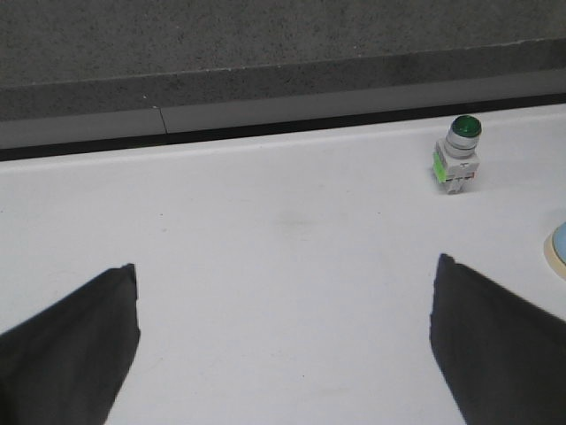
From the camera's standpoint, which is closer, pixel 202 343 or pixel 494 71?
pixel 202 343

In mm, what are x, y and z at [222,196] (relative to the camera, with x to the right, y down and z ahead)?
(-63, 3, 446)

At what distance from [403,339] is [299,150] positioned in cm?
22.6

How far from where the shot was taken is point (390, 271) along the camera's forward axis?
389 mm

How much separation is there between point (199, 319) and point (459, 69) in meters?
0.355

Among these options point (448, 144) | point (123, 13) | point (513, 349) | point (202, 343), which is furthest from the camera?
point (123, 13)

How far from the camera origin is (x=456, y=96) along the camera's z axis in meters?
0.507

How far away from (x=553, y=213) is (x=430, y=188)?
115 millimetres

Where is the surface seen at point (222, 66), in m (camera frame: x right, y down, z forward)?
(-0.060, -0.122, 0.423)

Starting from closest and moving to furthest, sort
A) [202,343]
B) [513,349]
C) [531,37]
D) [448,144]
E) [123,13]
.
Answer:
[513,349] < [202,343] < [448,144] < [531,37] < [123,13]

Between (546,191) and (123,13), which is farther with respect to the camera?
(123,13)

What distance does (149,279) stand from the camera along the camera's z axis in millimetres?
387

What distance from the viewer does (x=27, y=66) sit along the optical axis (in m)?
0.425

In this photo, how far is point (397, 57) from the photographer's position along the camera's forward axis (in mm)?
432

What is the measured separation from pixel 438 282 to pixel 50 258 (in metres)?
0.394

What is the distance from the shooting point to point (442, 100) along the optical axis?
1.671ft

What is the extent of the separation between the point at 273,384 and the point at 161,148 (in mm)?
284

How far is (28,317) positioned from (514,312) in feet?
1.295

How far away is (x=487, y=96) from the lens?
0.514 metres

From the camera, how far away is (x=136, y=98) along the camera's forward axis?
43.3 centimetres

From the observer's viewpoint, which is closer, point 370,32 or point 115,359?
point 115,359

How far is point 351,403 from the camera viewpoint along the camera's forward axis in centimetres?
32.1

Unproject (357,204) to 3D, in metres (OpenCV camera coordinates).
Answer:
(0.075, 0.011, 0.437)
